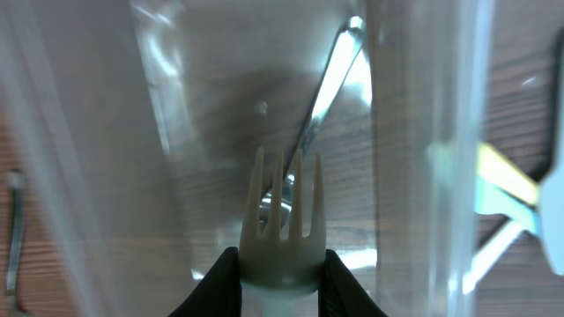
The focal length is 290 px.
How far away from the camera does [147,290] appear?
26.7 cm

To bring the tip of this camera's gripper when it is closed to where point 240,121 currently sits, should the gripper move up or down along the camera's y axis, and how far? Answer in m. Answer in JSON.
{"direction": "up", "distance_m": 0.063}

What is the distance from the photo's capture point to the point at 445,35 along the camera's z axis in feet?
0.63

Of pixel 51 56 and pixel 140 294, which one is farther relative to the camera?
pixel 140 294

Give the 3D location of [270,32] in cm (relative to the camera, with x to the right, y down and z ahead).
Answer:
(-0.9, -8.9, 19.9)

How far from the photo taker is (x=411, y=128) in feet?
0.69

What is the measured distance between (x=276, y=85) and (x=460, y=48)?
0.13 m

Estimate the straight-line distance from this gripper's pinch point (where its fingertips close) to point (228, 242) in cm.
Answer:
16.3

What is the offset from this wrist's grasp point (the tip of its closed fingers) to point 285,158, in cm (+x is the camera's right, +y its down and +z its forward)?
(0.3, -3.4, 12.8)

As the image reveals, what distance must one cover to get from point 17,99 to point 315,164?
242 mm

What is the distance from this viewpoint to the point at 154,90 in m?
0.22

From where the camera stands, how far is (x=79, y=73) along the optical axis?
21.6 cm

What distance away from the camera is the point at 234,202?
0.775 ft

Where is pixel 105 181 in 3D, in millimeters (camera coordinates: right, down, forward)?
(-150, 19, 239)

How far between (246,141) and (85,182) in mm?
144

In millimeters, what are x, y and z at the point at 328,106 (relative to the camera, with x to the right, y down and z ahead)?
(33, -39, 210)

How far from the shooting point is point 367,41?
0.645 ft

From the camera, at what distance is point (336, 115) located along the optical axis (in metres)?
0.21

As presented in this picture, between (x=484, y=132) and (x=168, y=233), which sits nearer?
(x=484, y=132)

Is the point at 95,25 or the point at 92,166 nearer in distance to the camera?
the point at 95,25

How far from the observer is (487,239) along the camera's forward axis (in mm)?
227

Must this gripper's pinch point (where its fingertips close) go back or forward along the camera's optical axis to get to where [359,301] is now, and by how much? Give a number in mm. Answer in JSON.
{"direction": "back", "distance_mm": 34}

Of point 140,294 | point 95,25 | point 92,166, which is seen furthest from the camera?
point 140,294

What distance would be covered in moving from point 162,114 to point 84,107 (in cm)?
6.4

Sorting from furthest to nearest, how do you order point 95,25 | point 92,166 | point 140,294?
point 140,294 > point 92,166 > point 95,25

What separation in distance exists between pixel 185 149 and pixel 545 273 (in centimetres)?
31.2

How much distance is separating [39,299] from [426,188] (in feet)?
1.23
